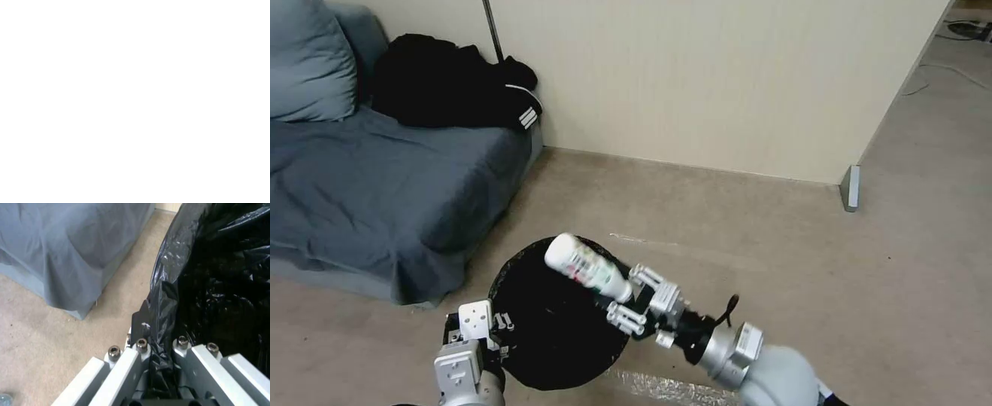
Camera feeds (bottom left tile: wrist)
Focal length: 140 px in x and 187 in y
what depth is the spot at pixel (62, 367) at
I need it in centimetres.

47.7 centimetres.

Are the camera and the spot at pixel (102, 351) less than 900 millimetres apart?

Yes.

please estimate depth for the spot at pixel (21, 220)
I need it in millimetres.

360 millimetres.

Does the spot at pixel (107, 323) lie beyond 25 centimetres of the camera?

Yes.

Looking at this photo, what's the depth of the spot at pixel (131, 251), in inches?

30.0 inches.

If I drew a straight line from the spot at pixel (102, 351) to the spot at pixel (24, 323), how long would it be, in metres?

0.370 metres.

